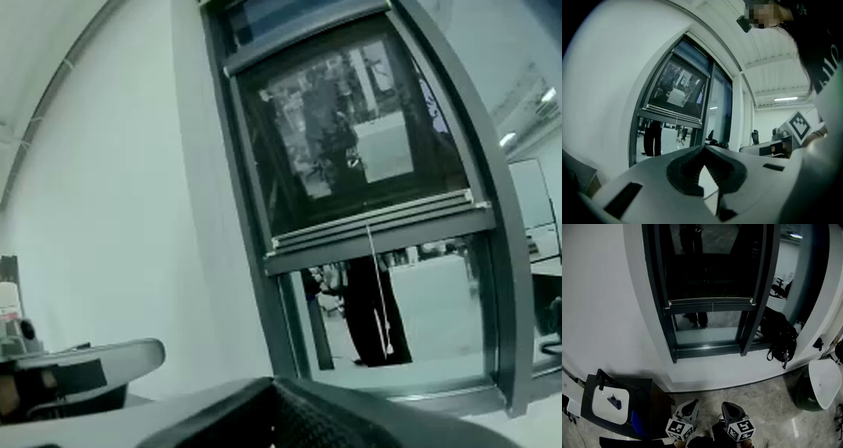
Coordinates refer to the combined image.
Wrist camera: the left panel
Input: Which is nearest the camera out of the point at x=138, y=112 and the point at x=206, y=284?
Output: the point at x=206, y=284
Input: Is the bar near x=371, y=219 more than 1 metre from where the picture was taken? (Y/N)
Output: N
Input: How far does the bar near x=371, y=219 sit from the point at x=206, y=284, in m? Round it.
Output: 0.52 metres
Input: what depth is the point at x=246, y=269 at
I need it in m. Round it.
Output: 0.77 metres
